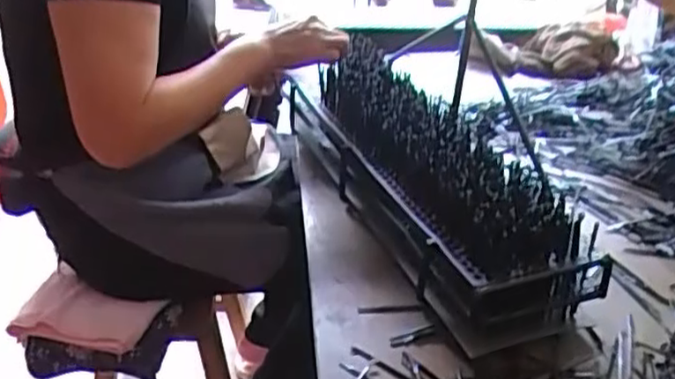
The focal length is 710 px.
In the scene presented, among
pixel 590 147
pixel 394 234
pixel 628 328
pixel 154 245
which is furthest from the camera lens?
pixel 590 147

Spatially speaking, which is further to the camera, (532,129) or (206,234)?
(532,129)

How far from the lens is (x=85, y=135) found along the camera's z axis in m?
0.912

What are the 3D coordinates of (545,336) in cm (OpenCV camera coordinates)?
(20.2, 14.2, 68.4)

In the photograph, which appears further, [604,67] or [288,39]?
[604,67]

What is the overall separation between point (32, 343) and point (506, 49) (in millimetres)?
976

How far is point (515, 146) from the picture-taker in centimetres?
111.9

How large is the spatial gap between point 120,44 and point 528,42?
0.922m

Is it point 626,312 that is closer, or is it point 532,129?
point 626,312

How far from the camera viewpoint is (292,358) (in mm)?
1250

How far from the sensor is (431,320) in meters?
0.709

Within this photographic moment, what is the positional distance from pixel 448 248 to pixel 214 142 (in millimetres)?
456

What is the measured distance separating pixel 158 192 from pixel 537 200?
493mm

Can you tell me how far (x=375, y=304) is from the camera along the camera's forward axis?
2.411ft

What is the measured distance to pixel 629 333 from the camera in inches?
27.91

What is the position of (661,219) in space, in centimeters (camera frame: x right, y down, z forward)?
(41.6, 3.8, 90.6)

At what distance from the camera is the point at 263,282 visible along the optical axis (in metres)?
0.991

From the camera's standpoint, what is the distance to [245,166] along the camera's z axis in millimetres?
1056

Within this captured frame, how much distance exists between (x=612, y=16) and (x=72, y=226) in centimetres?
175.0

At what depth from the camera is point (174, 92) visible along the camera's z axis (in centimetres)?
82.8

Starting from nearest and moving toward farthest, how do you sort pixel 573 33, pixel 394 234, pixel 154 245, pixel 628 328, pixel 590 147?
pixel 628 328 → pixel 394 234 → pixel 154 245 → pixel 590 147 → pixel 573 33

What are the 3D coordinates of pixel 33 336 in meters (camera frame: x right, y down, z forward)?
(-0.426, 0.206, 0.991)

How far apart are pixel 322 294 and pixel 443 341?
142 mm
